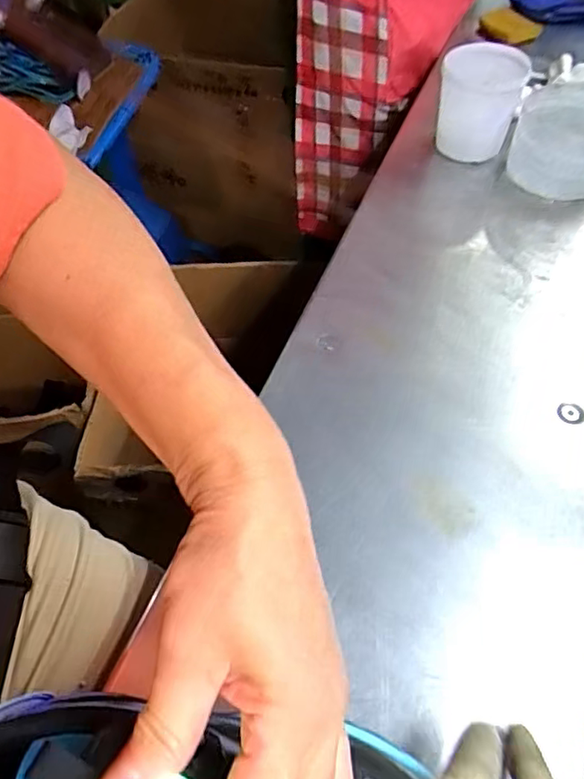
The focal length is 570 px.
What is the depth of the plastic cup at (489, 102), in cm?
55.5
